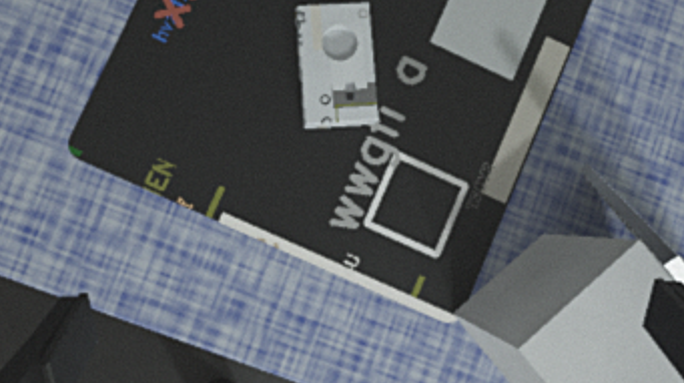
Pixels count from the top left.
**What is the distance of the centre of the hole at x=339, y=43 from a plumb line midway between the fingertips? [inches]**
about 5 inches

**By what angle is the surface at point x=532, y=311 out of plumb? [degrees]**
about 0°

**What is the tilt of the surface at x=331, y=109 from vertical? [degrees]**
about 90°

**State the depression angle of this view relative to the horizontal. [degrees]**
about 83°

